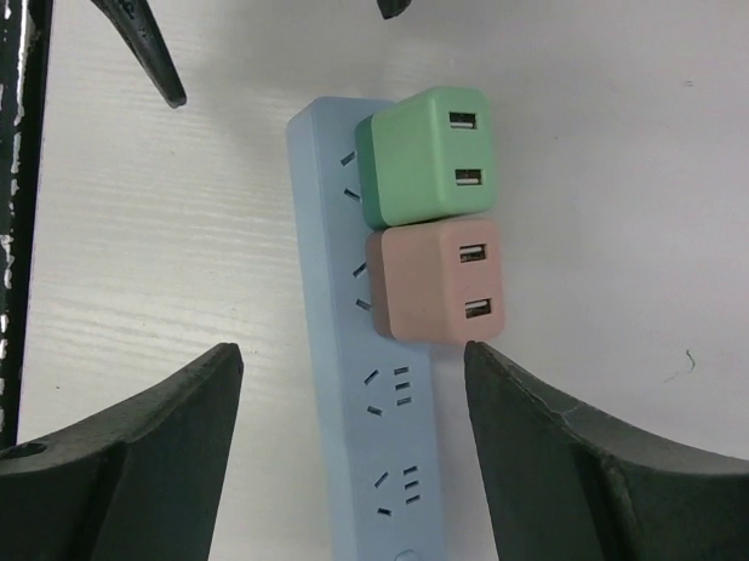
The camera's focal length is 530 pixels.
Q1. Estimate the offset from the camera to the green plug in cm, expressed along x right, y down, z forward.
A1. (2.2, -4.5, 16.5)

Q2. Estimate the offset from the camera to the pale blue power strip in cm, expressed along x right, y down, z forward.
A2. (0.6, 2.9, 20.0)

